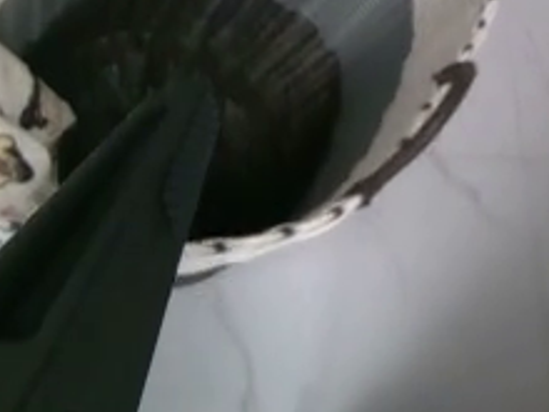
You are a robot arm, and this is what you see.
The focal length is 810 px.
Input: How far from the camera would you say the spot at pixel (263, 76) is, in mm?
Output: Approx. 1003mm
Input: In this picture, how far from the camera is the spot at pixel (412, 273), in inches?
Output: Approx. 43.6in
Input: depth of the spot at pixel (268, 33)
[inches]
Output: Approx. 38.2in
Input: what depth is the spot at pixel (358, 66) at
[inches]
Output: Approx. 35.7in
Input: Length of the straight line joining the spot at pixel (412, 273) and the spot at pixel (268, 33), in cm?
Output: Approx. 38.3cm
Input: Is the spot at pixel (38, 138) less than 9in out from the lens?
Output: No
